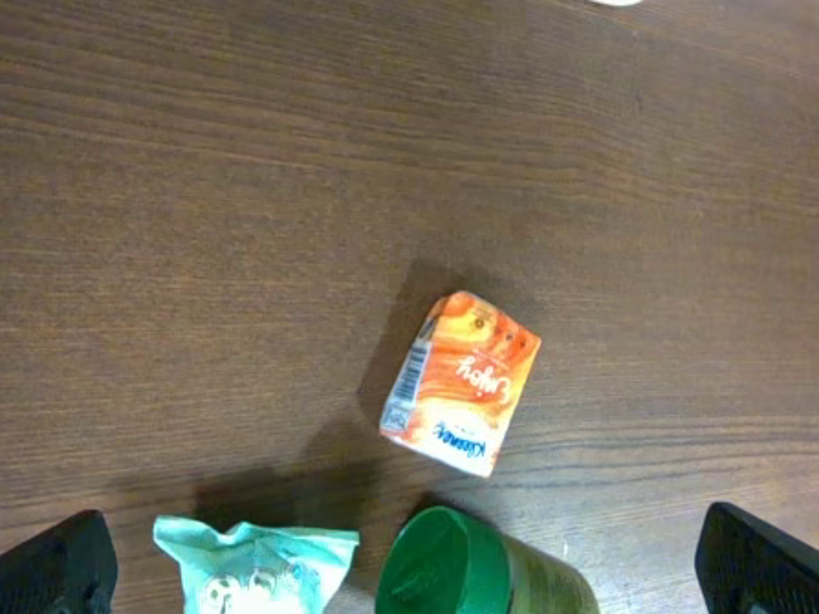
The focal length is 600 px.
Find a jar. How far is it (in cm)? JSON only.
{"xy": [479, 598], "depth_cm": 23.2}
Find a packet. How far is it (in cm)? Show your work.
Pixel: (455, 393)
Endpoints: (431, 455), (494, 306)
Span in the image = √((494 − 431)² + (455 − 306)²) = 162 px
True span ≈ 7.6 cm
Distance from the camera = focal length × true span ÷ span in the image = 600 × 7.6 ÷ 162 = 28.1 cm
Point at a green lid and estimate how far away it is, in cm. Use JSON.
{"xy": [442, 596], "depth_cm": 24.0}
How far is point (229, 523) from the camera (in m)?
0.257
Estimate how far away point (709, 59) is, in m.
0.385
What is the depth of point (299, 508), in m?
0.270
